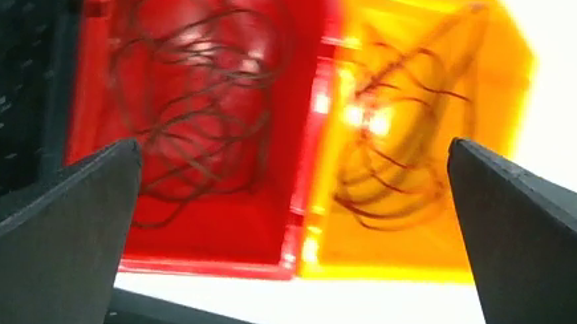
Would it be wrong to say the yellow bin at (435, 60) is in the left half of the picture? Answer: yes
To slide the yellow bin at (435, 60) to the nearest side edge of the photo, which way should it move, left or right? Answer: right
